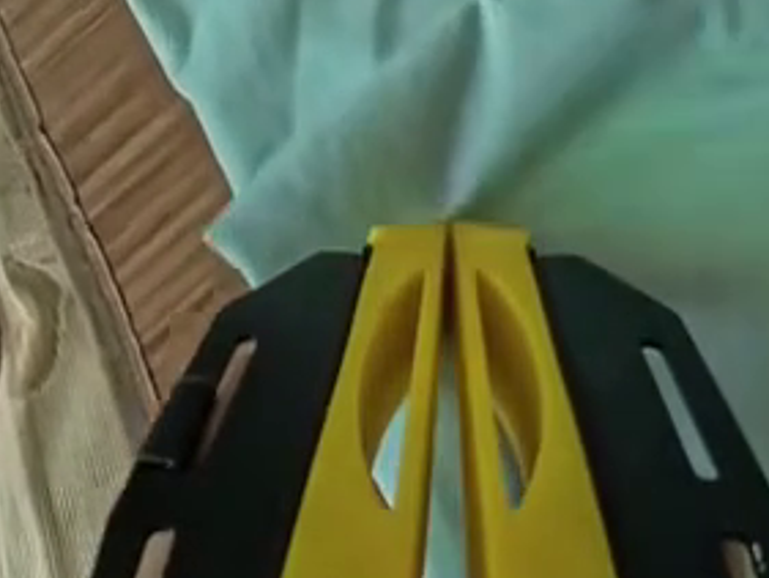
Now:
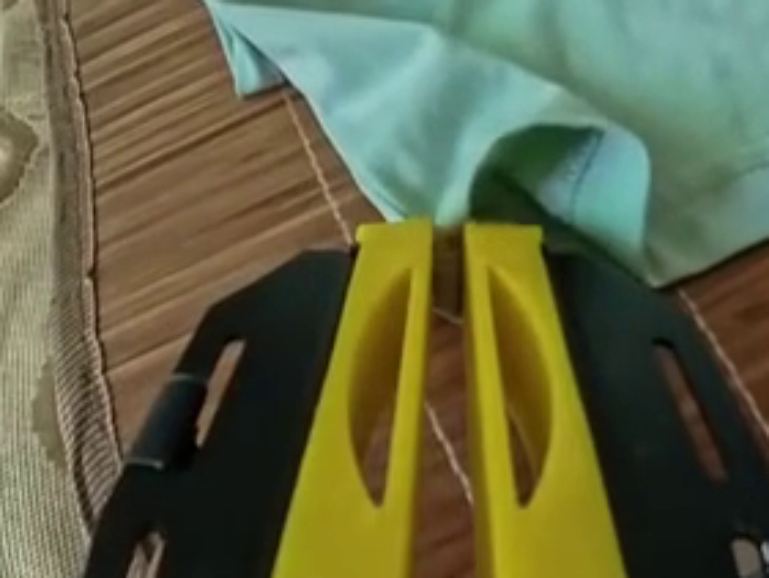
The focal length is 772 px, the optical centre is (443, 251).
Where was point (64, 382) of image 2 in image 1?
out of view
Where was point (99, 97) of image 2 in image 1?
[109, 225]
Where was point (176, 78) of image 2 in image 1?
[183, 190]
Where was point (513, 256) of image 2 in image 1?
moved
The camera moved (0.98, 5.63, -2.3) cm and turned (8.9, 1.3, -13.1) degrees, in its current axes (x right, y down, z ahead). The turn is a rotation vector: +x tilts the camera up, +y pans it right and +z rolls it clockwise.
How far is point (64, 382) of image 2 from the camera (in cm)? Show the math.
Same point in image 1: out of view, so can't triangulate
Depth ≈ 17.5 cm
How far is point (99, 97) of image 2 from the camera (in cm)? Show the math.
Same point in image 1: (109, 225)
Lens distortion: too large to triangulate
Depth ≈ 24.8 cm
